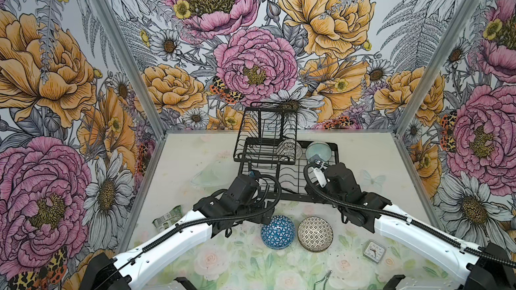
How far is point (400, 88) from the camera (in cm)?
109.8
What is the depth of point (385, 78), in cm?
106.2
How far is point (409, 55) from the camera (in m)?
0.981
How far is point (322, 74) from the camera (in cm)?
104.2
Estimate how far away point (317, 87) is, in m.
1.089
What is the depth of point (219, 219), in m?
0.551
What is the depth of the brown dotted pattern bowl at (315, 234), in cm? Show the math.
Opposite edges: (297, 234), (333, 234)
Actual span ≈ 12.2 cm
Span in the image = 333 - 297 = 36 px
Focal length ≈ 250 px
Distance from the camera = focal length · actual span / span in the image = 250 · 12.2 / 36 = 84.7 cm
